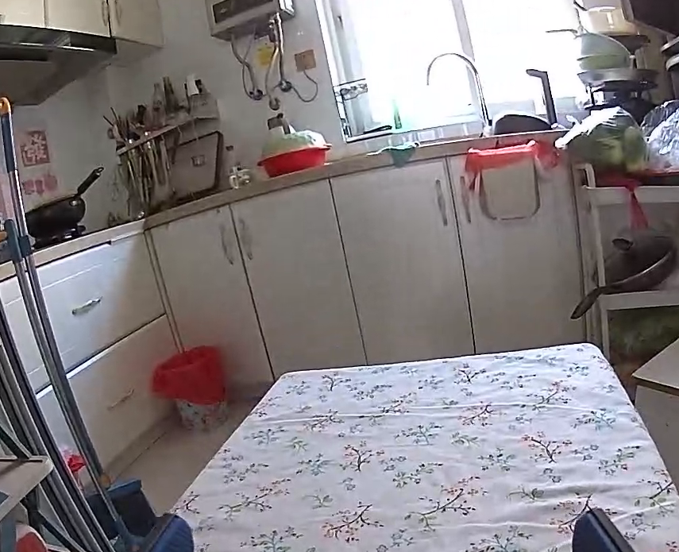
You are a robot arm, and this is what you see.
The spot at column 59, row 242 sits 62.1 inches from the camera.
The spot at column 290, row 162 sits 66.5 inches from the camera.
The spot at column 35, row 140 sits 72.3 inches from the camera.
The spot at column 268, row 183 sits 62.8 inches from the camera.
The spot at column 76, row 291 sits 55.0 inches from the camera.
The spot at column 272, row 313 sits 67.0 inches from the camera.
